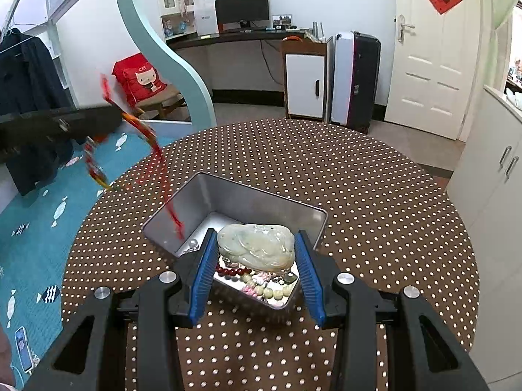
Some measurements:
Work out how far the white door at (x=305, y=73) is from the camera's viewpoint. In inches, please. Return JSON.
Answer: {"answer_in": 54.9}
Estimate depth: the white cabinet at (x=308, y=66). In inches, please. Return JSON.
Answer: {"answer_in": 53.3}
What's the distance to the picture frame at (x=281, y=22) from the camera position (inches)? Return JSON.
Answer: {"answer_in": 62.5}
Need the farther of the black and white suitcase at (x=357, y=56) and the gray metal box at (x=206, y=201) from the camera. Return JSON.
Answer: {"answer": "black and white suitcase"}
